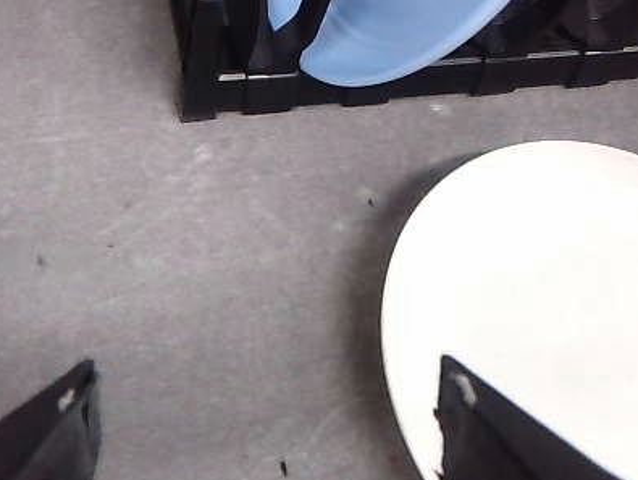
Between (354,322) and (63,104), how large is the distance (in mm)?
162

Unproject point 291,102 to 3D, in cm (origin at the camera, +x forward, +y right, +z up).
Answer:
(34.4, -1.3, 6.5)

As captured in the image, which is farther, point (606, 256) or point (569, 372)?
point (606, 256)

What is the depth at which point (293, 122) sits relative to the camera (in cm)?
34.9

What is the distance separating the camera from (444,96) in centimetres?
37.8

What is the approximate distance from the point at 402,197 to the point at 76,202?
0.148m

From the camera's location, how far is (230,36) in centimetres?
33.5

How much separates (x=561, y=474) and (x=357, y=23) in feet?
0.888

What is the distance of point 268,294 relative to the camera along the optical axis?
30.9 centimetres

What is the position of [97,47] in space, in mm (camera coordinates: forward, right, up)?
(340, -105, 91)

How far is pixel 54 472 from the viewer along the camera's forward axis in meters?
0.098

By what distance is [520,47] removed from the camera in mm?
362

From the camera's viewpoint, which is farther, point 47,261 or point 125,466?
point 47,261

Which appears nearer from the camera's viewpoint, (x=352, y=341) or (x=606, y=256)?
(x=352, y=341)

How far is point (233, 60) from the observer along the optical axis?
329mm

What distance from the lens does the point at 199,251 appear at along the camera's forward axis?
1.014 ft

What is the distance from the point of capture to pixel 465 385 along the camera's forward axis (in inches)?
4.62

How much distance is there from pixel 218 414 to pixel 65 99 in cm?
15.7

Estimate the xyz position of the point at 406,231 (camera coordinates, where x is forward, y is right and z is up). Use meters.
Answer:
(0.309, 0.036, 0.003)

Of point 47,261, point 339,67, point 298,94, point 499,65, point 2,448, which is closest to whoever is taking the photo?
point 2,448

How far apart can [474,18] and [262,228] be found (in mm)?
124

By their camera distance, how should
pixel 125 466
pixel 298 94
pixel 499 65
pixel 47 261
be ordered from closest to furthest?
pixel 125 466 → pixel 47 261 → pixel 298 94 → pixel 499 65

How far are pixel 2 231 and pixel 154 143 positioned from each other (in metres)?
0.076
